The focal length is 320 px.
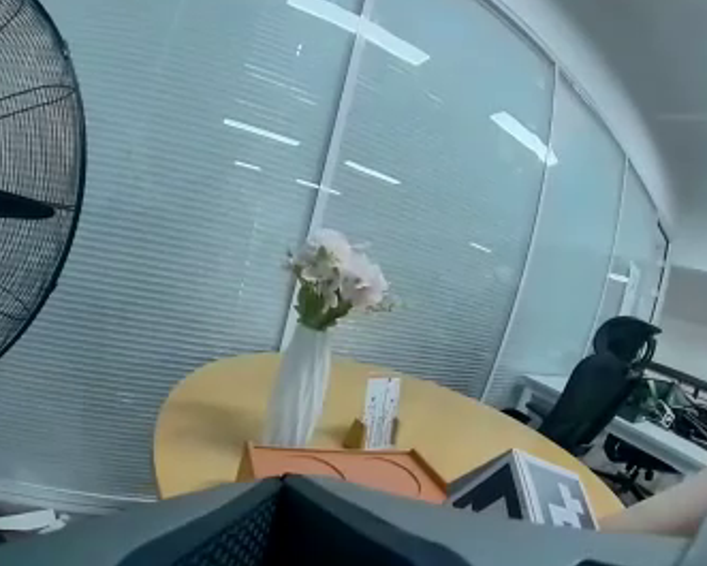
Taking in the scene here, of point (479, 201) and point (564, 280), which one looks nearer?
point (479, 201)

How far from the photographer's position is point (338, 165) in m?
0.977

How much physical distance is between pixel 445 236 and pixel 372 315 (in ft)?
1.360

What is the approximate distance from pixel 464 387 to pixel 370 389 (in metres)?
1.086

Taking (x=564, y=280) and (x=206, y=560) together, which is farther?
(x=564, y=280)

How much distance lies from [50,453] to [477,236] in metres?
1.734

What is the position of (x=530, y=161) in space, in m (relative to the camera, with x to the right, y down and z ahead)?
(0.838, -0.570, 1.439)

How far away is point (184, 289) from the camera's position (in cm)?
81.0

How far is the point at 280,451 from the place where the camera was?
33.9 cm

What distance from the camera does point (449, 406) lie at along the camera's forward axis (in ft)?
2.921

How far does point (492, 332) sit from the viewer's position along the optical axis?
1.479 m

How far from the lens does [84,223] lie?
2.140 ft

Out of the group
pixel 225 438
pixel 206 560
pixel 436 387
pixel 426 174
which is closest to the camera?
pixel 206 560

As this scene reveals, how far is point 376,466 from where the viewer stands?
0.372m

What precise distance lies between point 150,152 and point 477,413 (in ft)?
3.798

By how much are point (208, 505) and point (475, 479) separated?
6.39 inches

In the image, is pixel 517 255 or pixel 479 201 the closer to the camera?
pixel 479 201

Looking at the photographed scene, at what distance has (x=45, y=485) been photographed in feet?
2.067

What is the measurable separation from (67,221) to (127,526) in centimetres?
53.7

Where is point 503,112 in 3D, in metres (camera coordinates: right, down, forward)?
(0.660, -0.734, 1.308)

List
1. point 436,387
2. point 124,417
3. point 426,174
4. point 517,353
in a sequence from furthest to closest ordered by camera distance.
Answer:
1. point 517,353
2. point 426,174
3. point 436,387
4. point 124,417

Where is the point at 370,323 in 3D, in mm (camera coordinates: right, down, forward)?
(61, 141, 1125)

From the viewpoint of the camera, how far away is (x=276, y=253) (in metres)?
0.926
